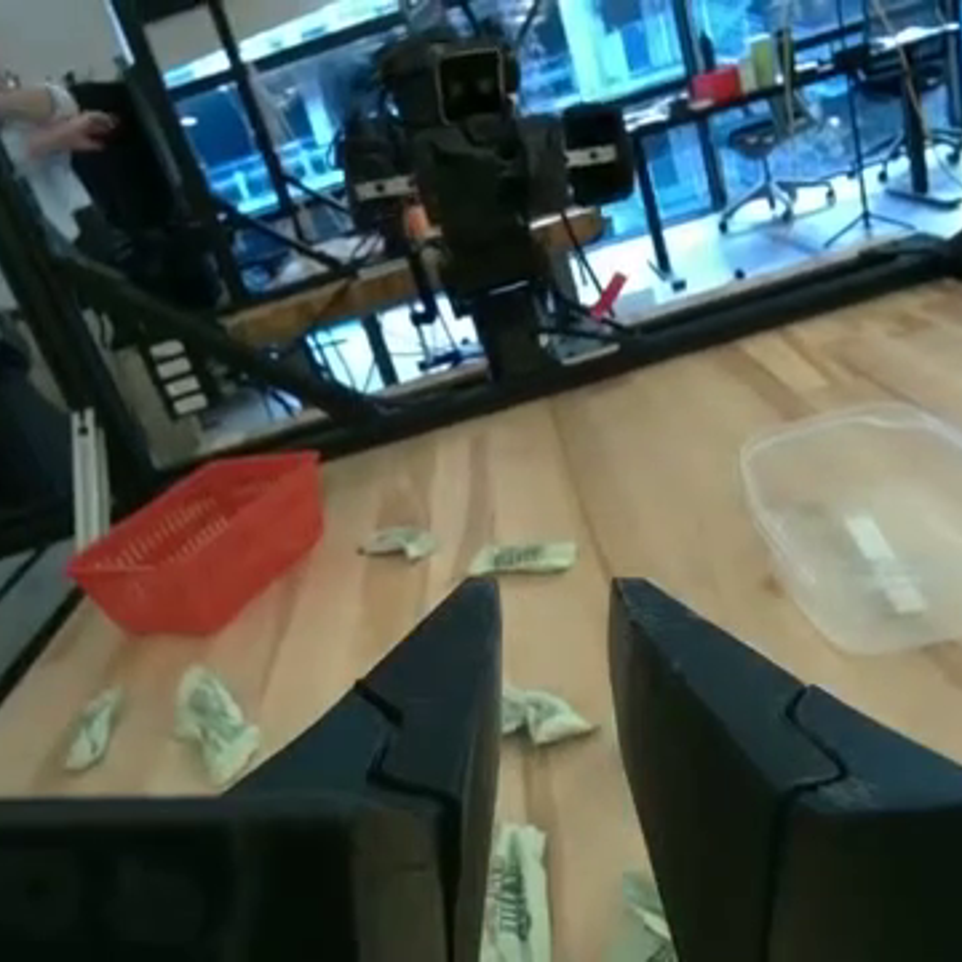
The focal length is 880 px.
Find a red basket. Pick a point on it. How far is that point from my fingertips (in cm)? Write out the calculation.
Where the fingertips would meet: at (572, 626), depth ≈ 10.9 cm
Red basket: at (217, 565), depth ≈ 52.2 cm
Forward = object depth − fingertip depth = 52.2 − 10.9 = 41.3 cm
Right of the fingertips ≈ -17.2 cm
Down from the fingertips ≈ 3.4 cm
Total distance = √(forward² + right² + down²) = √(41.3² + (-17.2)² + 3.4²) = 44.9 cm
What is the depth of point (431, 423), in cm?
75.1
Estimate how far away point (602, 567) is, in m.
0.465
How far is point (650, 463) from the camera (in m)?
0.562
